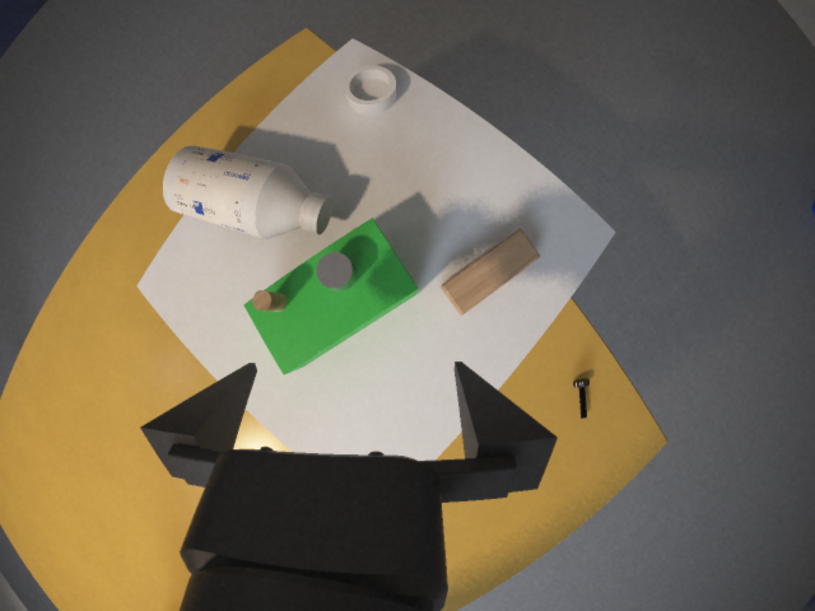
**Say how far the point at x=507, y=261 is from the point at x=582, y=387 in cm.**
12.3

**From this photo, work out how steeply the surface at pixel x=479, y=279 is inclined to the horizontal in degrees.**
0

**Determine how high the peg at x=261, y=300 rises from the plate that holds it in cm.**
2.9

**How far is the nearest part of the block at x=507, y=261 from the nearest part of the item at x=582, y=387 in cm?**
10.2

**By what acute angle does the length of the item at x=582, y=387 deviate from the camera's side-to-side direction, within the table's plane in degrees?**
81

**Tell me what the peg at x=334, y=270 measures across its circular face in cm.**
2.3

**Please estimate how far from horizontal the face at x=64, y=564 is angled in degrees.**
0

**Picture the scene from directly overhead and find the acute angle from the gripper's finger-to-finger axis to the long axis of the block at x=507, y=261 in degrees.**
34

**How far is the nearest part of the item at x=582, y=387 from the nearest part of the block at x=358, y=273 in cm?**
14.9

